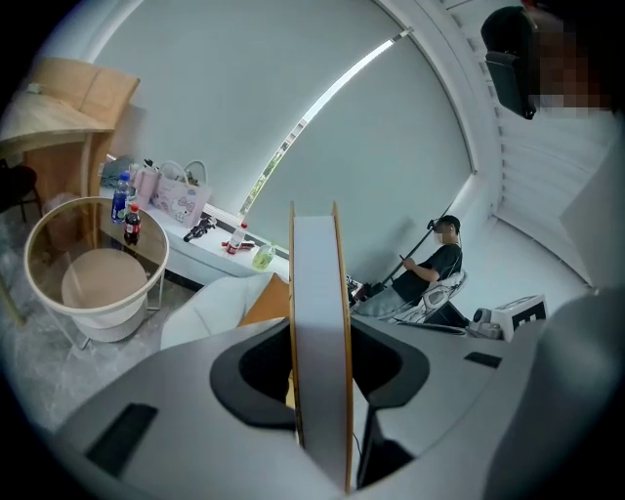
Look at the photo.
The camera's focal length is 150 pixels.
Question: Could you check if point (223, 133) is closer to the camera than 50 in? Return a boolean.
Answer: true

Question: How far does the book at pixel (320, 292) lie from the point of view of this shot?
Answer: 8.1 cm.

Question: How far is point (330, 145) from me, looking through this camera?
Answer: Looks like 80.8 cm.

